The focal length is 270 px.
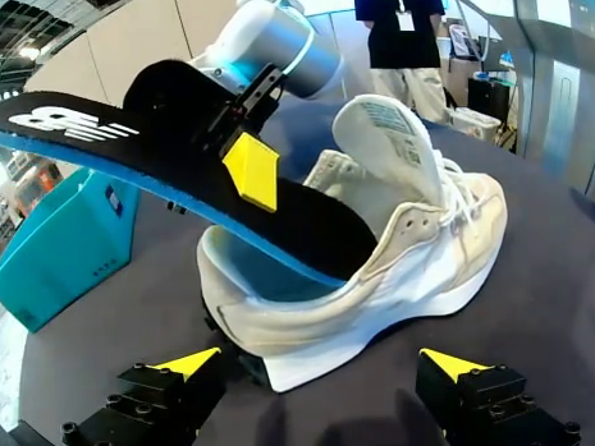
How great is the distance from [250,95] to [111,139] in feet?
0.391

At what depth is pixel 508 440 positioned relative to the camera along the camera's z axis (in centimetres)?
3.2

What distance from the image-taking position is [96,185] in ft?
1.125

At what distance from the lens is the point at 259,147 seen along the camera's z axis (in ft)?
0.449

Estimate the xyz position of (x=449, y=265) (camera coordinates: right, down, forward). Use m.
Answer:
(0.108, 0.028, 0.169)

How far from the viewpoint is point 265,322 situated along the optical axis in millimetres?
139

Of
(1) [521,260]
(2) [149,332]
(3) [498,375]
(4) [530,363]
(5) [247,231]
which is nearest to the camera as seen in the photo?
(3) [498,375]

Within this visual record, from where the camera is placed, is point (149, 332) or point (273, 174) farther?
point (149, 332)

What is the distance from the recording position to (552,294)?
6.39 inches

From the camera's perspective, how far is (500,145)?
169.9 centimetres

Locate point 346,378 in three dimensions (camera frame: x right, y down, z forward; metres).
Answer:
(0.034, 0.114, 0.172)

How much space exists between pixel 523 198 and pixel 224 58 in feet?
1.350

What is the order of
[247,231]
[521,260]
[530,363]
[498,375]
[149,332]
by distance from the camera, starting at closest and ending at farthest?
1. [498,375]
2. [247,231]
3. [530,363]
4. [521,260]
5. [149,332]

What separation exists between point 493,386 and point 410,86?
1.584 meters

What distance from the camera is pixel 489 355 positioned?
14.9 cm

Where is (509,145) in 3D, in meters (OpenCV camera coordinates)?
(1.717, -0.709, 1.663)

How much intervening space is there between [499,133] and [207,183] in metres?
2.472

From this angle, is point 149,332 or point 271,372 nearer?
point 271,372

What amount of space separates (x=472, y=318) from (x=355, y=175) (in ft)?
0.497

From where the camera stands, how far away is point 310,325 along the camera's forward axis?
0.466 feet

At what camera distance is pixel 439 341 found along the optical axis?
17.3 centimetres

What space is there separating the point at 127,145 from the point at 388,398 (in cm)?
21.0

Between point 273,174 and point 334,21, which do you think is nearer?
point 273,174
